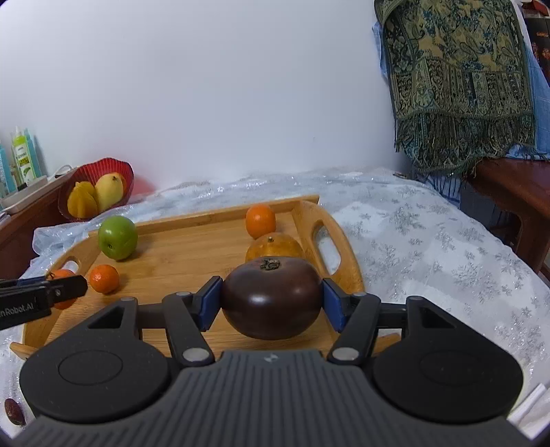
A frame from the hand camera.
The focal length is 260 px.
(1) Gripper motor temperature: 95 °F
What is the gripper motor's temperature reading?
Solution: The gripper motor reads 95 °F.
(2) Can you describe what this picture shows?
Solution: A black gripper holds a dark, round fruit-like object over a wooden tray with other fruit on a marbled grey and white table, with a basket of fruit and a patterned cloth in the background.
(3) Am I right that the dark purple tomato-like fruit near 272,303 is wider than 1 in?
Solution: yes
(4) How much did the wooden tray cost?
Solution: Can't tell from the photo.
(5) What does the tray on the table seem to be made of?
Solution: Wood
